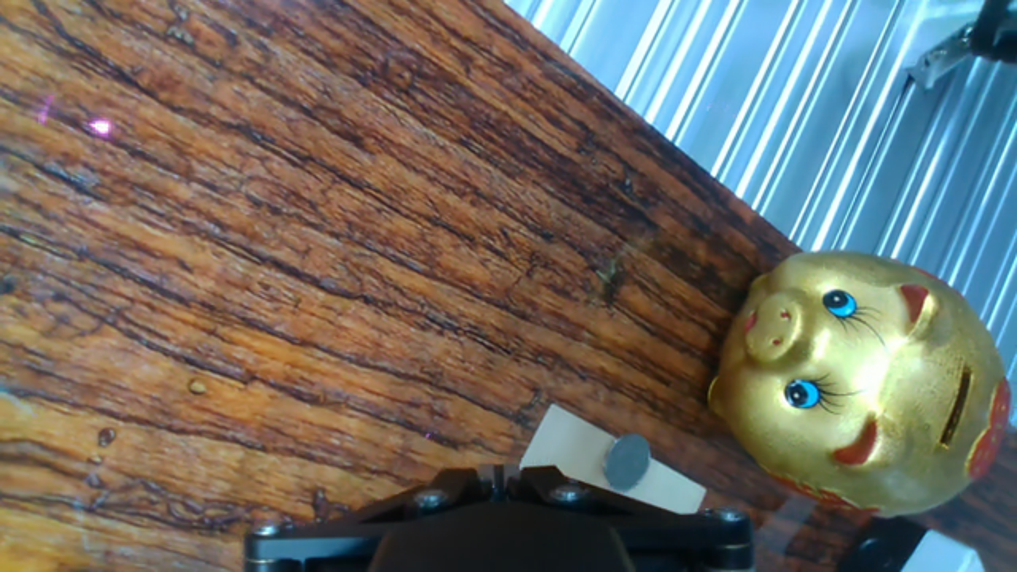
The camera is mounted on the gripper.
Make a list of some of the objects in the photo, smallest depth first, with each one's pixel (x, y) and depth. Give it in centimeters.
gray round disc: [626, 463], 30.5 cm
gold piggy bank: [862, 382], 32.0 cm

